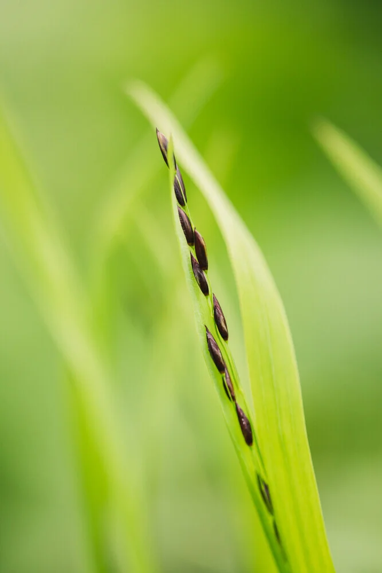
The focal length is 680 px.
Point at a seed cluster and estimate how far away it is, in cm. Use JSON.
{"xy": [219, 315], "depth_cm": 8.7}
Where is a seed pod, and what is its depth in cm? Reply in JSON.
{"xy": [215, 352], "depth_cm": 8.3}
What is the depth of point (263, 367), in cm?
8.9
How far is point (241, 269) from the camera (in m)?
0.091
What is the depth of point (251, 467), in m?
0.086
